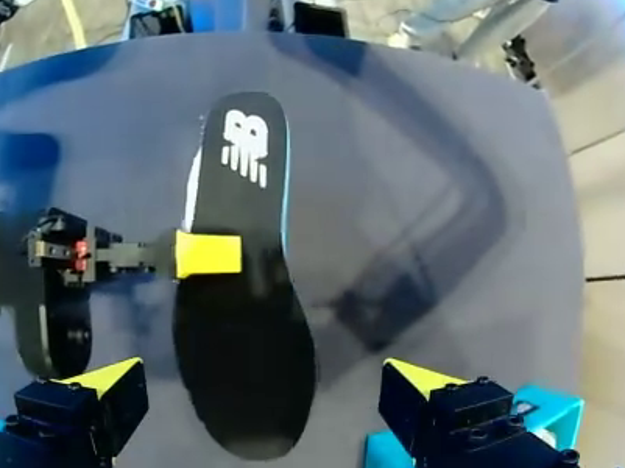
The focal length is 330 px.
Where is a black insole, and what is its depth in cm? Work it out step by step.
Position in the image: (242, 333)
Endpoints: (179, 285), (287, 272)
Span in the image = sqrt((287 - 179)**2 + (285 - 272)**2) = 109 px
Real span ~ 6.7 cm
Depth = focal length * real span / span in the image = 330 * 6.7 / 109 = 20.3 cm
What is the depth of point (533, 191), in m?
0.493
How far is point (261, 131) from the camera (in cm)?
21.9
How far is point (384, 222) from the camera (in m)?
0.450
